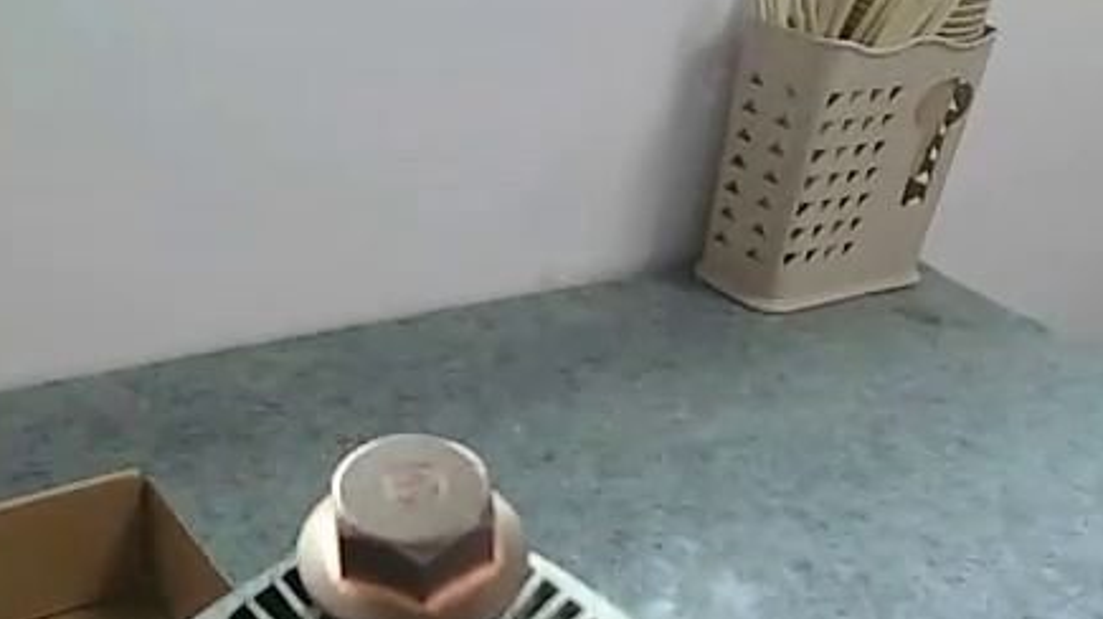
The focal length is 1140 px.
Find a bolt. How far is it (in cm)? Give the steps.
Pixel: (409, 495)
Endpoints: (405, 438), (421, 602)
Apparent span = sqrt((421 - 405)^2 + (602 - 438)^2) = 165 px
Physical span ≈ 1.7 cm
Depth = focal length * physical span / apparent span = 1140 * 1.7 / 165 = 11.7 cm
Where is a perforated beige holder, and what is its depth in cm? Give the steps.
Pixel: (843, 128)
Endpoints: (813, 305), (866, 49)
Apparent span = sqrt((866 - 813)^2 + (305 - 49)^2) = 261 px
Physical span ≈ 15.5 cm
Depth = focal length * physical span / apparent span = 1140 * 15.5 / 261 = 67.7 cm
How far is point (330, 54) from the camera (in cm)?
52.3
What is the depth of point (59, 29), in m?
0.455
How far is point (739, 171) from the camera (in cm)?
68.2
